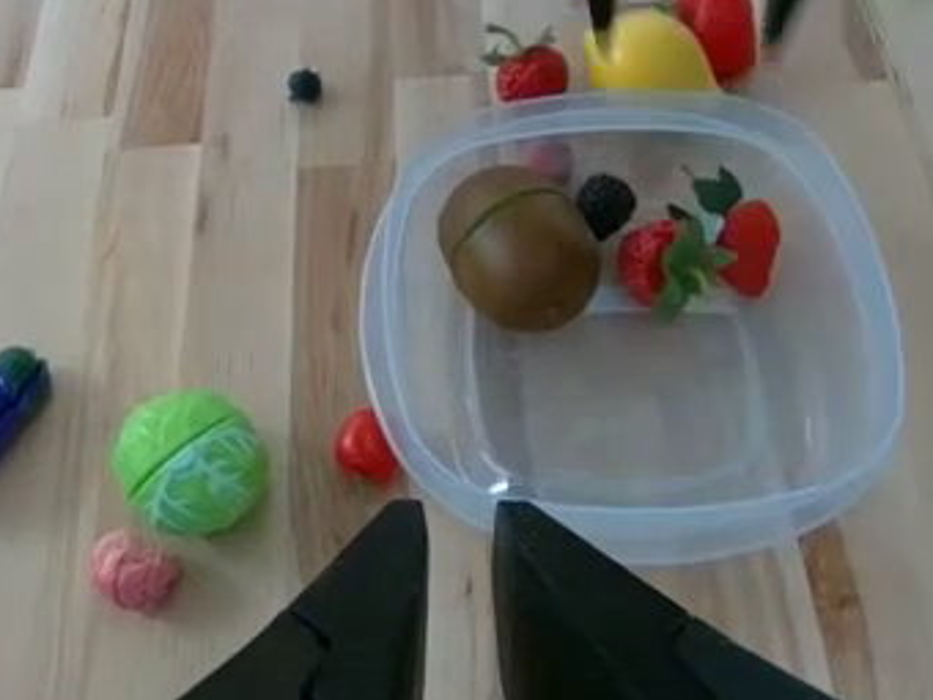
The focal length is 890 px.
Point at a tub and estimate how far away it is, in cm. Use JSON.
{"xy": [415, 371], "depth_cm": 33.8}
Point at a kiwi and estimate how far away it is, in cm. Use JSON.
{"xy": [517, 248], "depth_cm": 31.7}
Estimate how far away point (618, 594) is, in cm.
8.0
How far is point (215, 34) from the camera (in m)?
0.425
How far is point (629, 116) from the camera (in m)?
0.380
